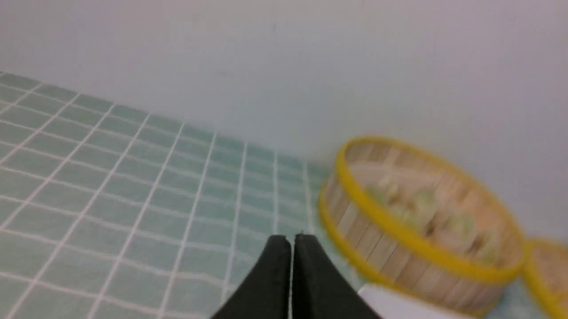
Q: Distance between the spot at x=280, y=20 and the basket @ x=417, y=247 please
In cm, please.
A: around 33.0 cm
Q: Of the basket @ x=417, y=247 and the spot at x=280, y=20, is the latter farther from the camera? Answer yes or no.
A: yes
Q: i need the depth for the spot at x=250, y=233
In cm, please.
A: around 43.6 cm
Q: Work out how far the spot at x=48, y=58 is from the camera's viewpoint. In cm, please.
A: around 53.1 cm
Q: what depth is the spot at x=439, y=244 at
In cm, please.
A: around 49.5 cm
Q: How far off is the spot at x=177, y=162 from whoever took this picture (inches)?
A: around 19.5 in
